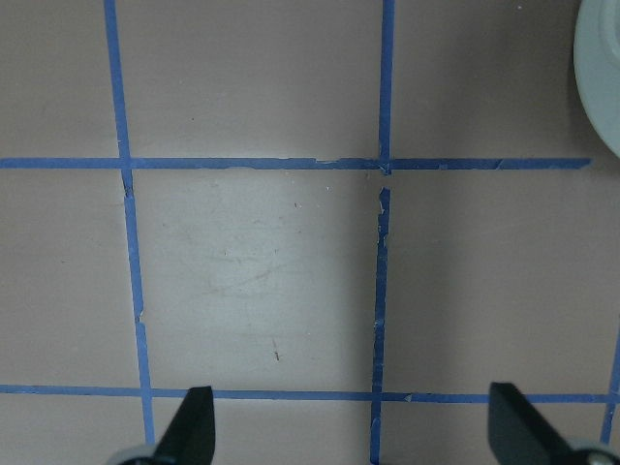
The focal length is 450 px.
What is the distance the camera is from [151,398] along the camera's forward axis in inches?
18.46

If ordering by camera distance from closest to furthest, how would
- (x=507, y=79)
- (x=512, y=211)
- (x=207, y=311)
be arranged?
1. (x=507, y=79)
2. (x=512, y=211)
3. (x=207, y=311)

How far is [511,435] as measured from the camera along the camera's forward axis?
12.9 centimetres

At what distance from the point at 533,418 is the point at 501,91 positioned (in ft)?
1.096

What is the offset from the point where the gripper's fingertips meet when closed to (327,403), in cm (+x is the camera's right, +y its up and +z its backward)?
(0.2, -12.0, -30.4)

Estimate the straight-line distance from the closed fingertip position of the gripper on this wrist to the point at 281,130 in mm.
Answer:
285

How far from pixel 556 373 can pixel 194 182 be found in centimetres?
40.3

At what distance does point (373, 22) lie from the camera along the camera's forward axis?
377 mm

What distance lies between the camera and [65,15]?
382mm

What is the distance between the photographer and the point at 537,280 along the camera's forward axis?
0.427 metres

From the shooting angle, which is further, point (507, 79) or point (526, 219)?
point (526, 219)

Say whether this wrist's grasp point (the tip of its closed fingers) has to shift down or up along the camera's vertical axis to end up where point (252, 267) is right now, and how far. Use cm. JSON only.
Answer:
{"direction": "up", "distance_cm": 2.4}

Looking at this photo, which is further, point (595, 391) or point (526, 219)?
point (595, 391)

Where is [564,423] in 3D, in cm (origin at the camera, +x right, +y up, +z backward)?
(25.9, -19.9, -46.2)

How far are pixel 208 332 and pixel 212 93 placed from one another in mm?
230

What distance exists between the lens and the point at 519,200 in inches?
16.12

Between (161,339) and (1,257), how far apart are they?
0.174m

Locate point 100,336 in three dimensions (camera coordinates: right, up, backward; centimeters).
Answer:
(-21.7, -10.6, -45.4)

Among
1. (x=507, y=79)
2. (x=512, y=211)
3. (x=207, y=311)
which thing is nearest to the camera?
(x=507, y=79)

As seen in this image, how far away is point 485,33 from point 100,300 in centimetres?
43.3

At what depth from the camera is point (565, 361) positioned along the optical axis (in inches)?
17.56

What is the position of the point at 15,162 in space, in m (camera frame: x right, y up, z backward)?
(-0.277, 0.064, -0.413)

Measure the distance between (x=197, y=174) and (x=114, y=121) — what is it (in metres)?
0.086

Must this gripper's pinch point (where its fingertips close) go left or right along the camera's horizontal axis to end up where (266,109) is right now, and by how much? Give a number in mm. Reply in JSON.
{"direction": "left", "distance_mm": 54}

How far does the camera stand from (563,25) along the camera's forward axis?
1.226 feet

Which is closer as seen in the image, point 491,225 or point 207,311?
point 491,225

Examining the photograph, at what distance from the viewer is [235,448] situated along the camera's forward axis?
0.481 metres
